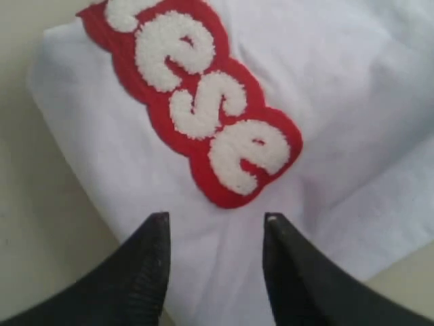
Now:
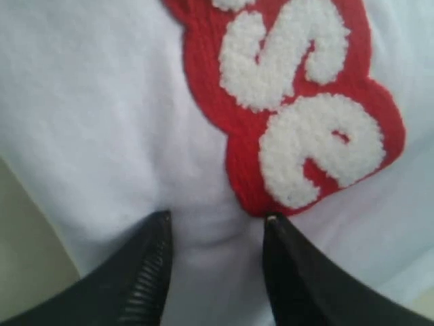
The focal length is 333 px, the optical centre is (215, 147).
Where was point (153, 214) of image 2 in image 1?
on the gripper
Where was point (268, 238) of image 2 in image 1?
on the gripper
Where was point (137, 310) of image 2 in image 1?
on the gripper
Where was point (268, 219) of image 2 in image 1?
on the gripper
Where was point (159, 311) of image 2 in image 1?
on the gripper
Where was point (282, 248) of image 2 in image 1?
on the gripper
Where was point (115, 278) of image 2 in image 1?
on the gripper
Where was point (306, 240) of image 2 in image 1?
on the gripper
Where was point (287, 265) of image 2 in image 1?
on the gripper
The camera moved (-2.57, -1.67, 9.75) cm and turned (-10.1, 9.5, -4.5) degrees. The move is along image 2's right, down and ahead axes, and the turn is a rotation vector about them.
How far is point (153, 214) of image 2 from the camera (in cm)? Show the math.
Same point in image 1: it moves with the camera, so can't triangulate
Estimated depth ≈ 11.1 cm
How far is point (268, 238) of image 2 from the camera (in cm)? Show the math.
Same point in image 1: it moves with the camera, so can't triangulate
Estimated depth ≈ 10.8 cm
